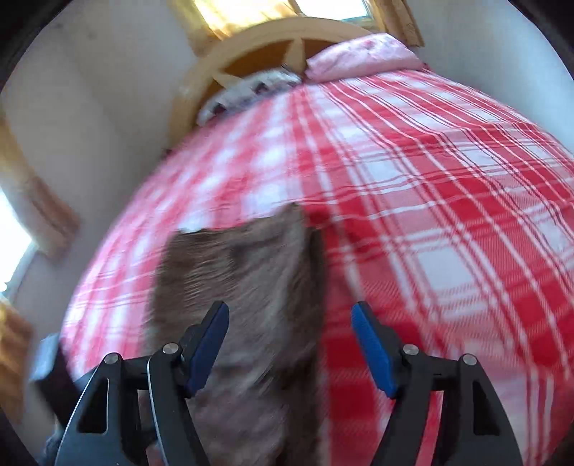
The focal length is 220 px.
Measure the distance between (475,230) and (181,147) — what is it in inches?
54.63

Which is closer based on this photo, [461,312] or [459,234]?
[461,312]

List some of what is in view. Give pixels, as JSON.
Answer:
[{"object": "garment", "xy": [248, 280]}]

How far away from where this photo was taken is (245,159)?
1.589ft

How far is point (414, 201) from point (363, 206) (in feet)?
0.200

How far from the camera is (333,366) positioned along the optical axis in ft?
0.469

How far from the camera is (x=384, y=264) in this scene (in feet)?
0.602

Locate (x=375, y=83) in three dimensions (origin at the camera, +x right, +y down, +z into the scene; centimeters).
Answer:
(31.5, -60.1, 60.2)

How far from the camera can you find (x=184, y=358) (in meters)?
0.070

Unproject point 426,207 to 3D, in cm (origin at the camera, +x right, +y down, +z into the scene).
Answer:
(14.8, -4.2, 20.4)

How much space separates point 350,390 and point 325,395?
18 mm

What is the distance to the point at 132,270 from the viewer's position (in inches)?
14.77

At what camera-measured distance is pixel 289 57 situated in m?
1.047

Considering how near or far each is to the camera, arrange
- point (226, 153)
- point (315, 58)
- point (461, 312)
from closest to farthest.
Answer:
point (461, 312) < point (226, 153) < point (315, 58)

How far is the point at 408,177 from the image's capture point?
0.242m

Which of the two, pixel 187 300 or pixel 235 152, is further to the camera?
pixel 235 152

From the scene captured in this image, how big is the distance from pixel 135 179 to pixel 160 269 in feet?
6.537

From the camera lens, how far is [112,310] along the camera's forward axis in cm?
32.3
